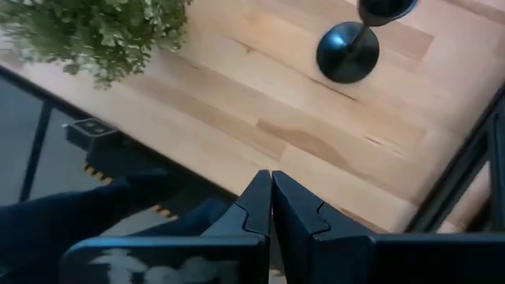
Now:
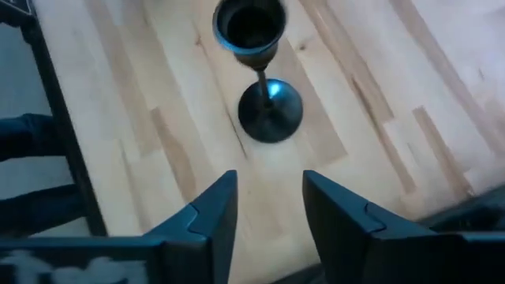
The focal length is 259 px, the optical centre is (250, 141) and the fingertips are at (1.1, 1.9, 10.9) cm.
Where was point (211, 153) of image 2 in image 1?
[329, 119]
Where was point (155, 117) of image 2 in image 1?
[264, 127]
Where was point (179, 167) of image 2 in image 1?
[312, 147]
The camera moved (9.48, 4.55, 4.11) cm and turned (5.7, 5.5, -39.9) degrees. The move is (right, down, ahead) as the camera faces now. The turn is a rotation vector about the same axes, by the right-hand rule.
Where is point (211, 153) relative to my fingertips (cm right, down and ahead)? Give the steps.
In image 1: (329, 119)
Lens distortion: small
Without the rotation = (329, 119) rotated by (-5.7, -5.5, 39.9) degrees = (292, 190)
Shift in x = 292 - 211 = 81 px
Pixels from centre = 292 - 250 = 42 px
Depth = (focal length × move right - pixels from centre × move ahead) / shift = (259 × 9.48 - 42 × 4.11) / 81 = (2455.32 - 172.62) / 81 = 2282.7 / 81 = 28.2 cm
Right of the camera ≈ -4.4 cm
Down from the camera ≈ 1.4 cm
Offset = (right, down, depth) - fingertips = (-4.4, 1.4, 28.2) - (1.1, 1.9, 10.9) = (-5.5, -0.5, 17.3) cm
Between the fingers? no
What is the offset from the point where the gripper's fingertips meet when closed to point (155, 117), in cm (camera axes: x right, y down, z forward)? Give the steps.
In image 1: (264, 127)
Lens distortion: small
Without the rotation = (264, 127) rotated by (-5.7, -5.5, 39.9) degrees = (238, 155)
Shift in x = 238 - 155 = 83 px
Pixels from centre = 238 - 250 = -12 px
Depth = (focal length × move right - pixels from centre × move ahead) / shift = (259 × 9.48 - (-12) × 4.11) / 83 = (2455.32 - (-49.32)) / 83 = 2504.64 / 83 = 30.2 cm
Right of the camera ≈ -11.2 cm
Down from the camera ≈ -2.7 cm
Offset = (right, down, depth) - fingertips = (-11.2, -2.7, 30.2) - (1.1, 1.9, 10.9) = (-12.3, -4.6, 19.3) cm
Between the fingers? no
